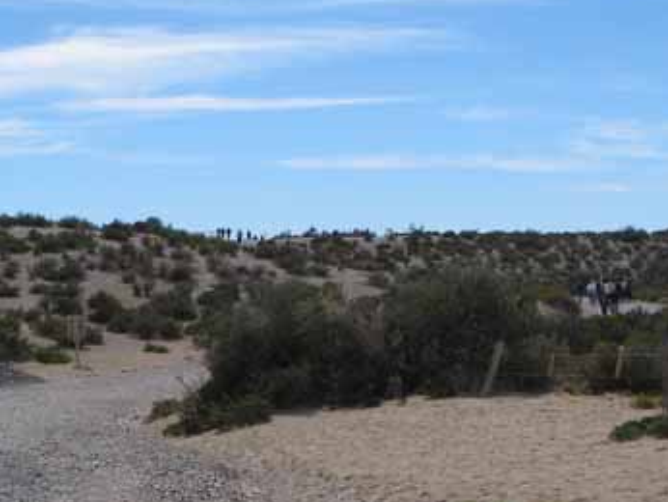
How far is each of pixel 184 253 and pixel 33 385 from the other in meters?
36.0

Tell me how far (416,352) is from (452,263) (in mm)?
3281

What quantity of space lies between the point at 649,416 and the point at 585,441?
7.46 feet

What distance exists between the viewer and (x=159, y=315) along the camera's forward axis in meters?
57.7

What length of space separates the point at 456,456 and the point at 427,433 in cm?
313

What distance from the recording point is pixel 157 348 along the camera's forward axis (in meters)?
52.4

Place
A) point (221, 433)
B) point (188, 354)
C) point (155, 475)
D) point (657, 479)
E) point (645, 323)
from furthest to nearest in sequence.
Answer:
point (188, 354)
point (645, 323)
point (221, 433)
point (155, 475)
point (657, 479)

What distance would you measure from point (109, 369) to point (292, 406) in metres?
18.6

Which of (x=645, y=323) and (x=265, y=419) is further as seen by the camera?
(x=645, y=323)

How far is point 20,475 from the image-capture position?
20.5 meters

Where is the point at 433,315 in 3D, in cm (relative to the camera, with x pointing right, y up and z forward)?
(186, -123, 2900)

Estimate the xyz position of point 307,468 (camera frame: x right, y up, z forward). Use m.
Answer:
(-0.34, -2.90, 20.29)

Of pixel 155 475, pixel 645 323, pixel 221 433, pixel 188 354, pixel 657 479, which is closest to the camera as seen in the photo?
pixel 657 479

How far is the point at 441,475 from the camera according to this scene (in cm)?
1724

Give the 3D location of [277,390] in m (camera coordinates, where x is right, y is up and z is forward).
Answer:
(-1.06, -2.61, 28.37)

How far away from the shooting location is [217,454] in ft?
77.6

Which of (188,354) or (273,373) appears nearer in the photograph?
(273,373)

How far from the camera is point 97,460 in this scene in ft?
75.1

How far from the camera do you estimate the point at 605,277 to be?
3187 inches

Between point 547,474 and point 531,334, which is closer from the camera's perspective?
point 547,474

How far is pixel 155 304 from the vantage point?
59890 millimetres

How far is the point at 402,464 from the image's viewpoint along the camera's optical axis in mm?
18899

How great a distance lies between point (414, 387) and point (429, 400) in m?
1.74
